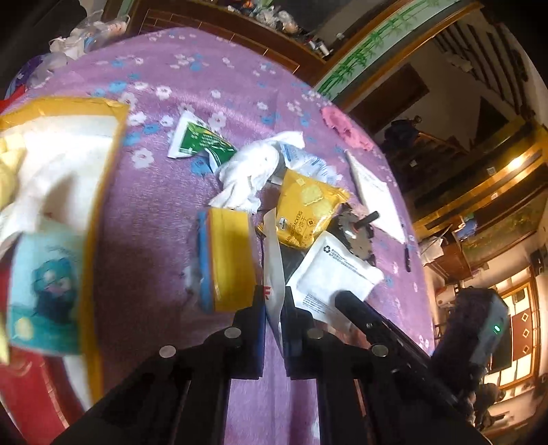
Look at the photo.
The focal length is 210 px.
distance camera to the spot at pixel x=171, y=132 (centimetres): 19.2
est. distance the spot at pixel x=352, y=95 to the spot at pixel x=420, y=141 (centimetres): 239.9
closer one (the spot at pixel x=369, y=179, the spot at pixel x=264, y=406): spot at pixel x=264, y=406
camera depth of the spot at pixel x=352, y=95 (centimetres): 102.0
